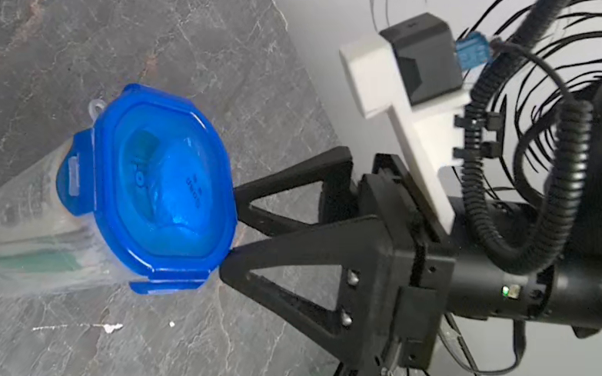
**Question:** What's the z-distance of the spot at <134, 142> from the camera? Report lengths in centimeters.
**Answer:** approx. 21.9 centimeters

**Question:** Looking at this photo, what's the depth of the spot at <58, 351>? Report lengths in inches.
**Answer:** approx. 12.2 inches

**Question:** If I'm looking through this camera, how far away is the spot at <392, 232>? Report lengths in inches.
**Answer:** approx. 9.7 inches

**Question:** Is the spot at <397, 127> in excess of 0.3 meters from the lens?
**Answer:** nope

